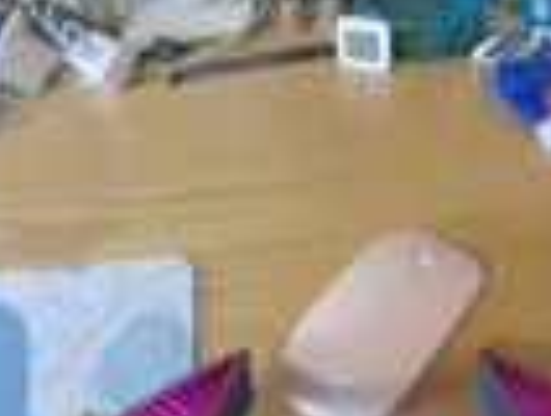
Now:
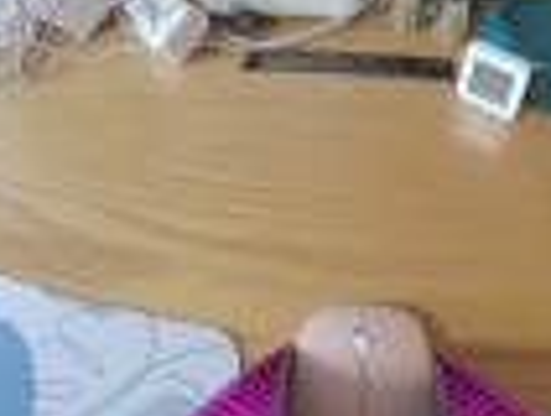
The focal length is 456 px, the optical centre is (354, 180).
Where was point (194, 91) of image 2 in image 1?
[133, 107]
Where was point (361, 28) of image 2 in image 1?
[258, 37]
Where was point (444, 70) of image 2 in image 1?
[328, 50]
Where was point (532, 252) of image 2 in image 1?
[419, 152]
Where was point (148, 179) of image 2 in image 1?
[106, 172]
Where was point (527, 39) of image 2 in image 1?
[390, 8]
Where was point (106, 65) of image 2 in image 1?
[58, 107]
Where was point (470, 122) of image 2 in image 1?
[353, 79]
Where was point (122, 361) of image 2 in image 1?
[100, 300]
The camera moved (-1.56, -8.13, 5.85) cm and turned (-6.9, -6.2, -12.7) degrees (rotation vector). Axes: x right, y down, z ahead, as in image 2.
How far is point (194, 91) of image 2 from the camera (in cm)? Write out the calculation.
In image 1: (133, 107)
Lens distortion: too large to triangulate
Depth ≈ 31.6 cm
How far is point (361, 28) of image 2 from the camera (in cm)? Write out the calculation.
In image 1: (258, 37)
Lens distortion: too large to triangulate
Depth ≈ 35.9 cm
